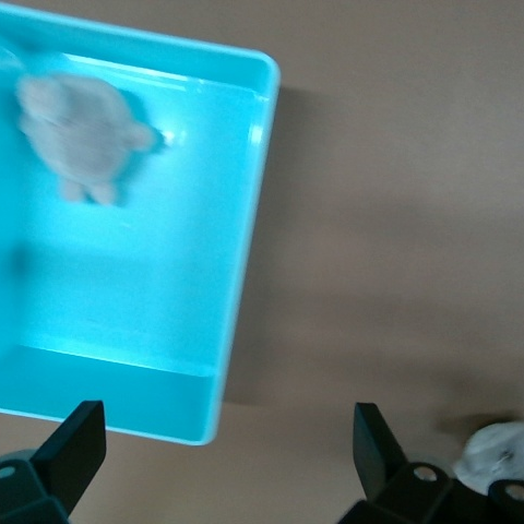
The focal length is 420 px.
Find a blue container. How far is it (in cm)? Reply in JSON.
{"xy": [63, 302], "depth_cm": 44.6}
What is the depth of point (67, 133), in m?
0.338
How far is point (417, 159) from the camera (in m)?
0.407
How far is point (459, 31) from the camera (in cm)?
37.8
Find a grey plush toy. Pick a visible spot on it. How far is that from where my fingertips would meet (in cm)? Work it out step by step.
Where the fingertips would meet: pixel (229, 426), depth ≈ 16.4 cm
Grey plush toy: pixel (79, 124), depth ≈ 33.8 cm
Forward = object depth - fingertip depth = 33.8 - 16.4 = 17.4 cm
Right of the fingertips ≈ -13.1 cm
Down from the fingertips ≈ -17.6 cm
Total distance = sqrt(forward^2 + right^2 + down^2) = sqrt(17.4^2 + (-13.1)^2 + (-17.6)^2) = 28.0 cm
